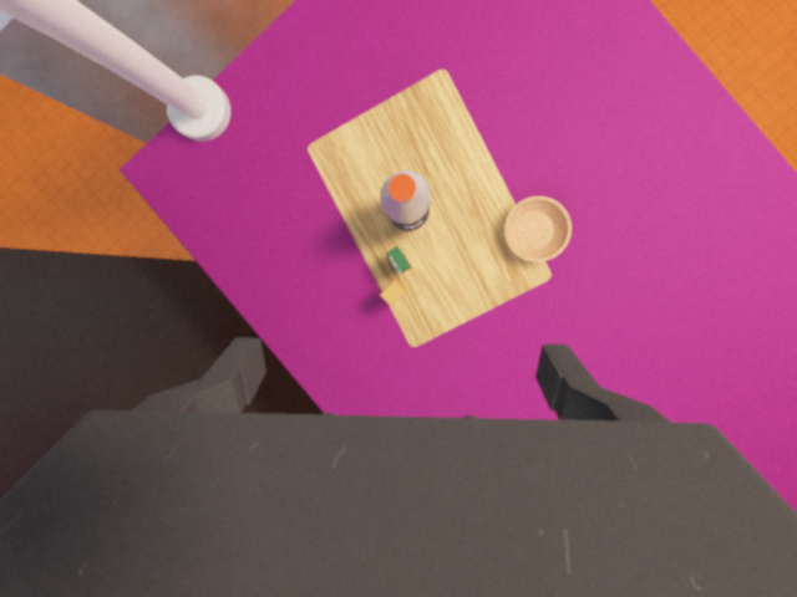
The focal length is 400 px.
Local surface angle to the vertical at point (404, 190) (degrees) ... 89 degrees
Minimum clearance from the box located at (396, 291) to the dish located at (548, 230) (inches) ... 6 in
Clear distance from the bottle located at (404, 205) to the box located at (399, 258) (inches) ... 1 in
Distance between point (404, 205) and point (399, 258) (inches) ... 4 in
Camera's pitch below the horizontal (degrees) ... 85 degrees
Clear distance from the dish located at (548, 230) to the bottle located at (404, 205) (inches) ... 4 in
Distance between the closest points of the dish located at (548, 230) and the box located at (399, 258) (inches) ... 6 in
